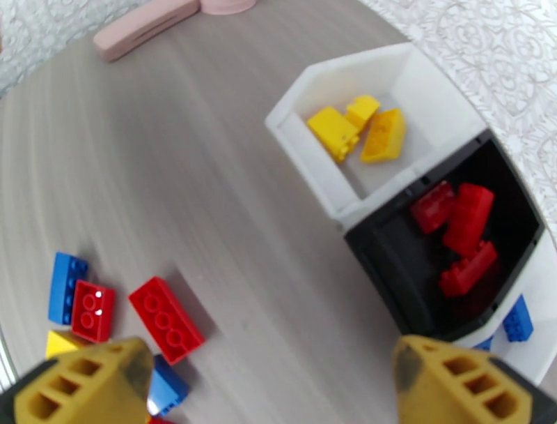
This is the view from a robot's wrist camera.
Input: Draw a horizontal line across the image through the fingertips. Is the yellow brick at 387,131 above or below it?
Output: above
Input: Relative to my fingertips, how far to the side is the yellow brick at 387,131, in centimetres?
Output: 10.6 centimetres right
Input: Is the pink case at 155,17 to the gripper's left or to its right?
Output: left
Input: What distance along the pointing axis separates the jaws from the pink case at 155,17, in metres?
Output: 0.342 metres
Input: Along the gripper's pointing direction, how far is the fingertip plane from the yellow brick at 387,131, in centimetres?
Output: 21.0 centimetres
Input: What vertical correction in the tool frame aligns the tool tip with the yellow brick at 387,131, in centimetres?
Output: 3.7 centimetres up
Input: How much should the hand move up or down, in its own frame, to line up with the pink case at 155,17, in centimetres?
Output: 19.1 centimetres up
